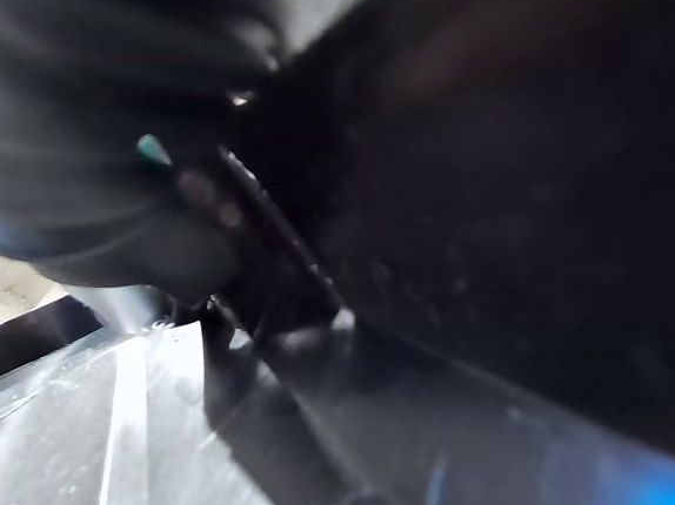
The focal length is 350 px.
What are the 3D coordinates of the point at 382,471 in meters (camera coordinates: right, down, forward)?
(0.009, 0.042, 0.065)

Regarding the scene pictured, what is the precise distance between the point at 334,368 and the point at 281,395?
0.01 meters

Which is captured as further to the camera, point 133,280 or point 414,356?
point 414,356

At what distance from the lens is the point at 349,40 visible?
0.229ft

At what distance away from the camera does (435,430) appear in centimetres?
7.1

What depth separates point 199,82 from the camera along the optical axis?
46mm

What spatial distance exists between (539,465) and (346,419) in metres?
0.04

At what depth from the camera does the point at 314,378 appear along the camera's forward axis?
85 mm

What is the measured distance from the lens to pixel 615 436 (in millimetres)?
66

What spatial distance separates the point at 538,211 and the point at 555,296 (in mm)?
18

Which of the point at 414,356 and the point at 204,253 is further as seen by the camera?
the point at 414,356

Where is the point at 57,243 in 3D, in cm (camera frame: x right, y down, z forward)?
(-3.6, -0.1, 4.4)

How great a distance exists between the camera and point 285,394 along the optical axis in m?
0.08

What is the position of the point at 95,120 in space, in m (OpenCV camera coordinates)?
(-0.028, -0.015, 0.040)

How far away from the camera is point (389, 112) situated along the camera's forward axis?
0.07 meters

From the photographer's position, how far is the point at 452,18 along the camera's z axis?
64 mm

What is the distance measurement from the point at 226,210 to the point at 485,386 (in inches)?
2.68

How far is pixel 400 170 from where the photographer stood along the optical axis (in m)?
0.08

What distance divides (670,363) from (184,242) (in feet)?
0.29
